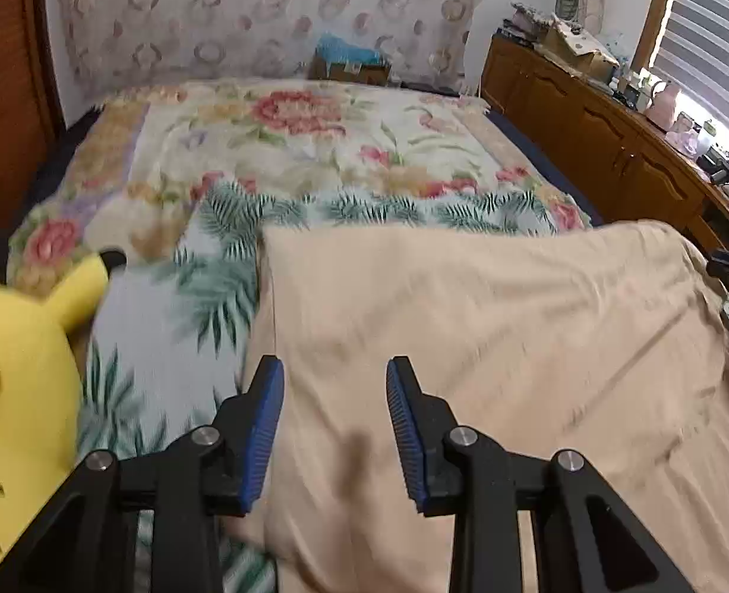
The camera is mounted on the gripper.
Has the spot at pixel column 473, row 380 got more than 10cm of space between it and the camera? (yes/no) yes
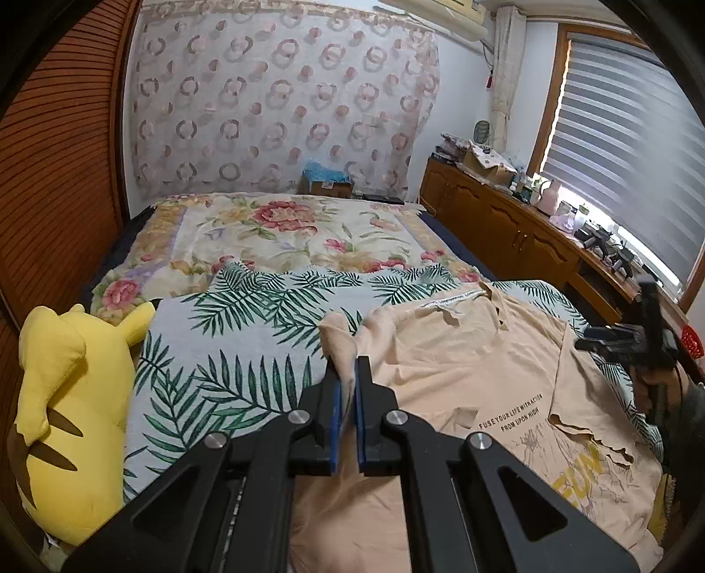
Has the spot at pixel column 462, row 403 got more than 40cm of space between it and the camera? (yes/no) no
